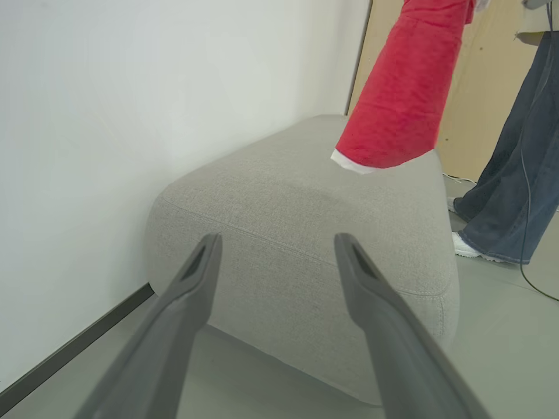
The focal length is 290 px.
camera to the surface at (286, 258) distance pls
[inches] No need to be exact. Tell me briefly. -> From the lens, the surface at (286, 258) is about 17 inches away.
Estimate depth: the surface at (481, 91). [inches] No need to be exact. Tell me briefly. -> Seen from the camera, the surface at (481, 91) lies at a depth of 58 inches.
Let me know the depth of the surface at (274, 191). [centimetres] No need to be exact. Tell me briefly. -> The distance from the camera to the surface at (274, 191) is 51 centimetres.
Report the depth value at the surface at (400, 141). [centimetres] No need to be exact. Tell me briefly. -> Seen from the camera, the surface at (400, 141) lies at a depth of 34 centimetres.
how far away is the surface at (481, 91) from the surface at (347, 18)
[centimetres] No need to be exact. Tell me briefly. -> The surface at (347, 18) and the surface at (481, 91) sit about 85 centimetres from each other.
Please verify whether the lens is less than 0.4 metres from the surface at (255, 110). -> No
